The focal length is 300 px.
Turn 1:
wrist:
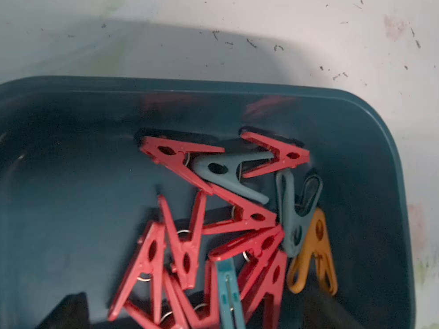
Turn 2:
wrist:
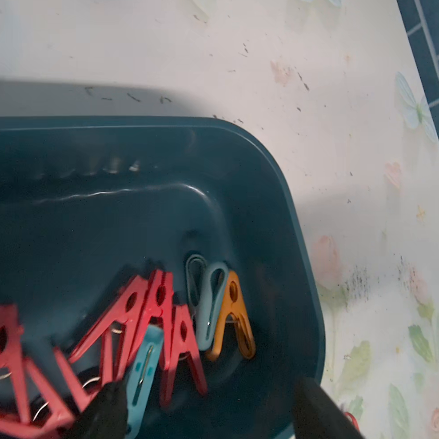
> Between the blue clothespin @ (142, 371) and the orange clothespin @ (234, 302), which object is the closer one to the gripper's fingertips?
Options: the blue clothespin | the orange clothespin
the blue clothespin
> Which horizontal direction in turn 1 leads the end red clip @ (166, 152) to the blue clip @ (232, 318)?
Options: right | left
right
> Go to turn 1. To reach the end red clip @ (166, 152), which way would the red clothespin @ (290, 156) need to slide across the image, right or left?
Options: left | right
left
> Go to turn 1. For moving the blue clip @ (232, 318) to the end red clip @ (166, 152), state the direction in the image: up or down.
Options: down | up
up
